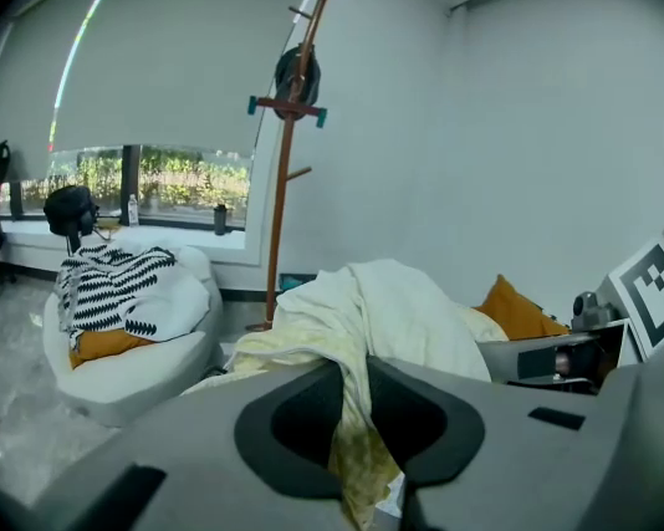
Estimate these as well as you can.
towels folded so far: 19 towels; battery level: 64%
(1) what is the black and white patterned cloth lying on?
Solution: the white padded chair
(2) am i right that the wooden coat stand at (287, 134) is further from camera than the point at (463, 266)
Return a boolean.
Solution: false
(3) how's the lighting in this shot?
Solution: fairly soft indoor light, with bright daylight under the blind
(4) Guess how far the point at (307, 166) is from the lens.
Solution: approx. 982 millimeters
(5) Depth reading at the fabric at (374, 309)?
Solution: approx. 112 millimeters
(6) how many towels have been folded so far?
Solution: 19 towels have been folded so far.
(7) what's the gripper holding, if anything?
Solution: a pale yellow cloth
